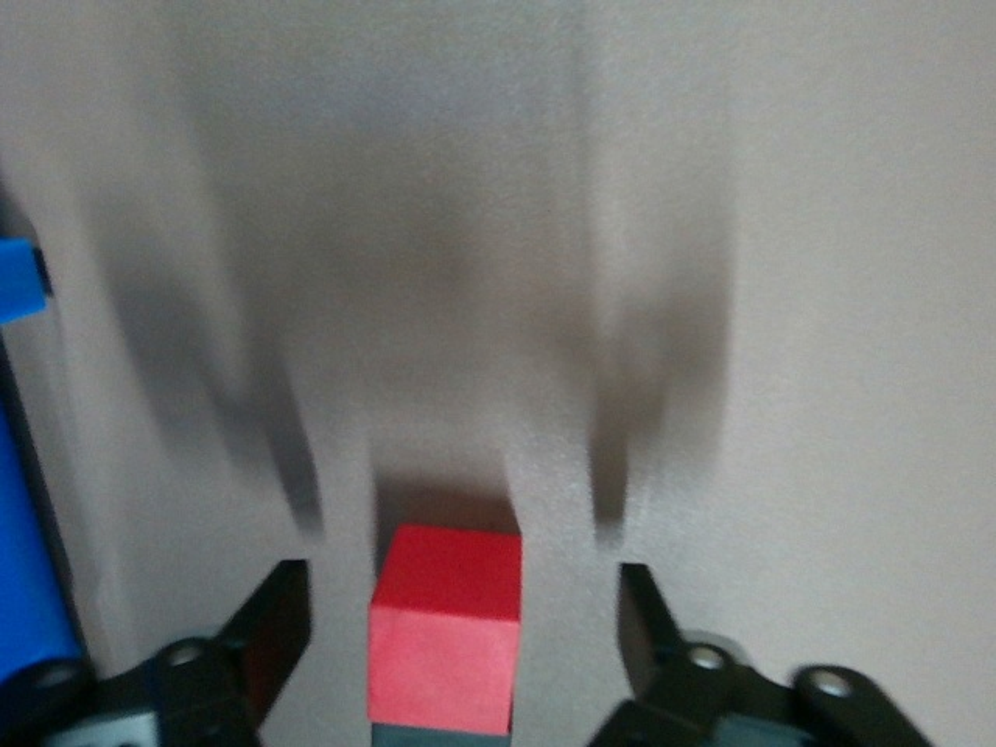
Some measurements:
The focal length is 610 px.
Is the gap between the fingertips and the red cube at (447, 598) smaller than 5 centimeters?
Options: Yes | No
Yes
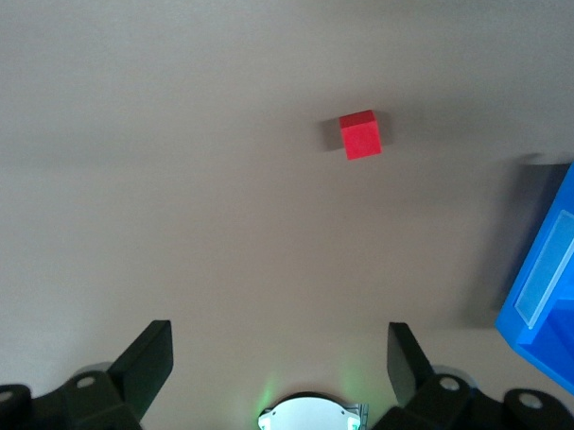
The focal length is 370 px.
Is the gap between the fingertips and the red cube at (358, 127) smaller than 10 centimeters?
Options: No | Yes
No
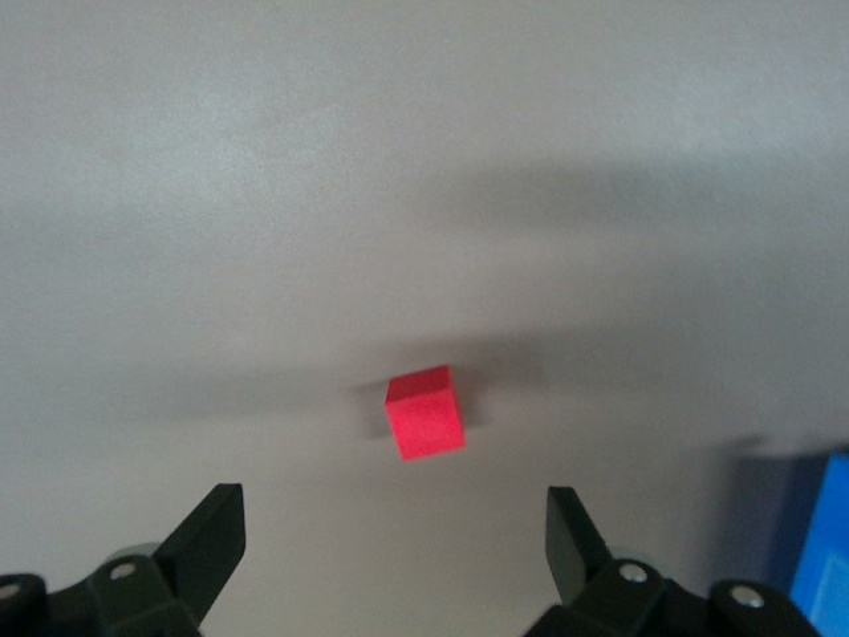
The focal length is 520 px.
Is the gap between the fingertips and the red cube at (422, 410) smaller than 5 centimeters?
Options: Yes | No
No
